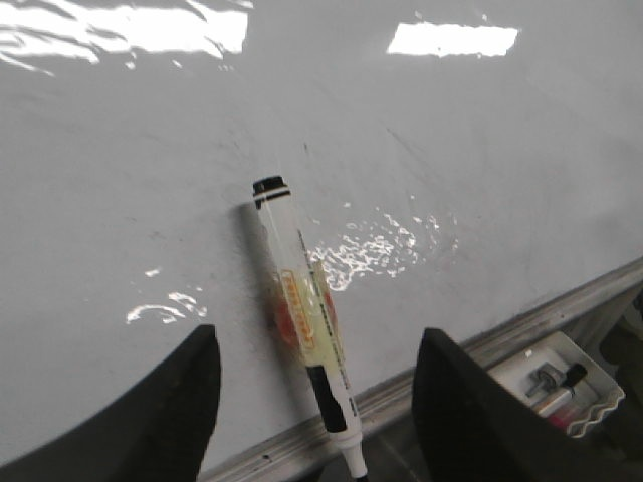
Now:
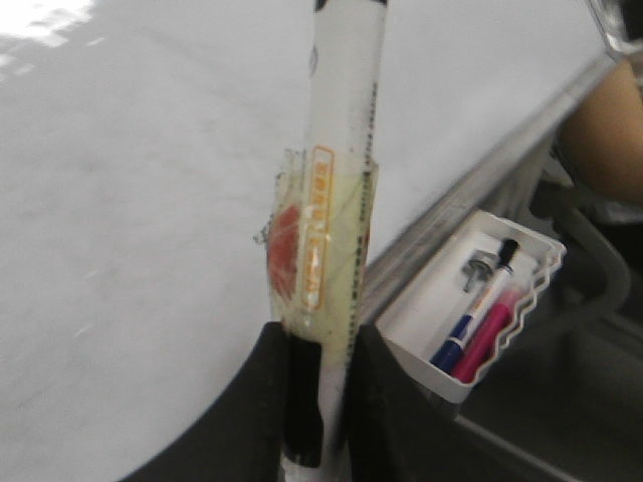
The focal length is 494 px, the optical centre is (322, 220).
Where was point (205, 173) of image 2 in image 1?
[409, 231]
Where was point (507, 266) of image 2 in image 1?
[571, 388]
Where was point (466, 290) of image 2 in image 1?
[528, 395]
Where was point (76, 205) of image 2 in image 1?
[345, 227]
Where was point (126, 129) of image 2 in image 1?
[378, 189]
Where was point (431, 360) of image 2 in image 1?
hidden
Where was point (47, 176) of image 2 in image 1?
[337, 205]
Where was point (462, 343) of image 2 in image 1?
hidden
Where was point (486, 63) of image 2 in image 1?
[609, 213]
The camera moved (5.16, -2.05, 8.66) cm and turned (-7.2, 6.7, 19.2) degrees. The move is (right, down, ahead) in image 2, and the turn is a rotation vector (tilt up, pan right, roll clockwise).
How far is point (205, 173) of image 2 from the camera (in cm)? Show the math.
Match in image 1: (409, 231)
Lens distortion: small
Corrected for the turn = (409, 231) rotated by (7.2, -6.7, -19.2) degrees = (340, 150)
Parallax in x = 340 - 205 = 135 px
Pixels from centre = 340 - 322 = 18 px
Depth = (focal length * move right - pixels from centre * move ahead) / parallax = (494 * 5.16 - 18 * 8.66) / 135 = (2549.04 - 155.88) / 135 = 2393.16 / 135 = 17.7 cm
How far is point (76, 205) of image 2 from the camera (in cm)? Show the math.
Match in image 1: (345, 227)
Lens distortion: small
Corrected for the turn = (345, 227) rotated by (7.2, -6.7, -19.2) degrees = (279, 167)
Parallax in x = 279 - 76 = 203 px
Pixels from centre = 279 - 322 = -43 px
Depth = (focal length * move right - pixels from centre * move ahead) / parallax = (494 * 5.16 - (-43) * 8.66) / 203 = (2549.04 - (-372.38)) / 203 = 2921.42 / 203 = 14.4 cm
